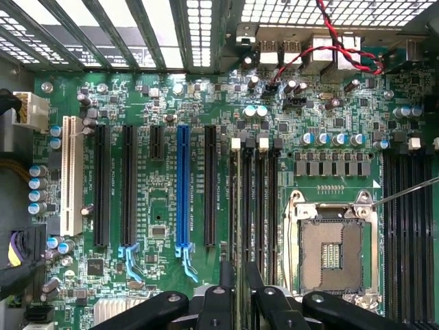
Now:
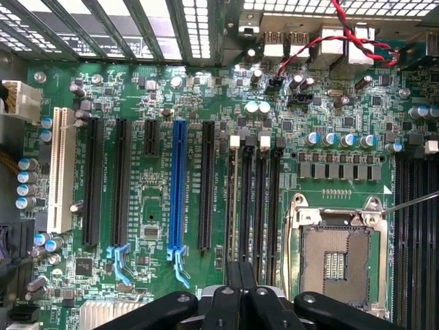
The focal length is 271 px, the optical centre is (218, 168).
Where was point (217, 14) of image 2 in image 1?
[219, 28]
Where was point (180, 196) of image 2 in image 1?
[185, 196]
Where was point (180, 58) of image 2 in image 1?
[181, 66]
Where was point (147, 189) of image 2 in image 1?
[154, 191]
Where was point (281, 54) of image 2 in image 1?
[276, 61]
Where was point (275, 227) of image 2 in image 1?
[275, 222]
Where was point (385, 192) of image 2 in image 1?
[374, 186]
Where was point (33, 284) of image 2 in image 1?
[48, 286]
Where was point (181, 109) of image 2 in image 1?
[183, 115]
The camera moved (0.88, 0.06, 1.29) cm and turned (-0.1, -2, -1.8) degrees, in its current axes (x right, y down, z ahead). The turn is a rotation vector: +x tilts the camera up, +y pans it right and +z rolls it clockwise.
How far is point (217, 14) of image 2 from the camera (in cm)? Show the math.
Same point in image 1: (219, 28)
Lens distortion: small
With the camera's turn undone = (219, 28) rotated by (0.1, 2, 1.8) degrees = (233, 28)
Parallax in x = 233 - 217 = 16 px
Pixels from centre = 233 - 218 = 15 px
Depth = (focal length * move right - pixels from centre * move ahead) / parallax = (271 * 0.88 - 15 * 1.29) / 16 = (238.48 - 19.35) / 16 = 219.13 / 16 = 13.7 cm
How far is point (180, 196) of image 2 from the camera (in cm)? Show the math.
Same point in image 1: (185, 196)
Lens distortion: small
With the camera's turn undone = (185, 196) rotated by (0.1, 2, 1.8) degrees = (194, 195)
Parallax in x = 194 - 180 = 14 px
Pixels from centre = 194 - 218 = -24 px
Depth = (focal length * move right - pixels from centre * move ahead) / parallax = (271 * 0.88 - (-24) * 1.29) / 14 = (238.48 - (-30.96)) / 14 = 269.44 / 14 = 19.2 cm
